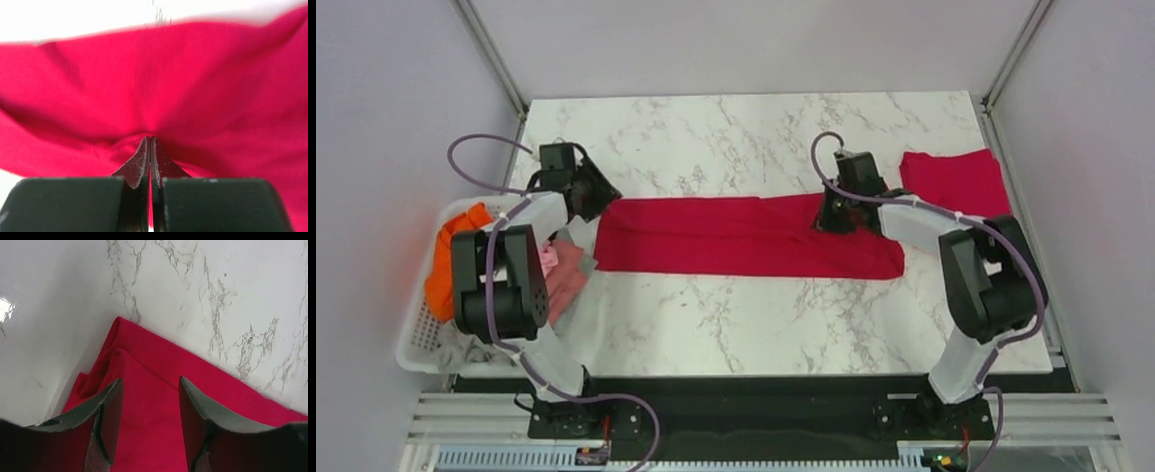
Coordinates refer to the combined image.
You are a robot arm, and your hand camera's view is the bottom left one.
From the lens, the cloth at pixel (155, 362) is about 0.19 meters away.
Between the cloth at pixel (155, 362) and the point at (27, 372), the distance is 0.10 meters.
Taking depth into account, the point at (195, 410) and the point at (182, 284) are 0.14 meters apart.
Of the two, the point at (27, 372) and the point at (182, 284), the farther is the point at (182, 284).
In this photo, of the point at (168, 357) and the point at (195, 410), the more distant one is the point at (168, 357).
The depth of the point at (42, 404) is 0.16 meters.
The depth of the point at (89, 391) is 0.16 meters.
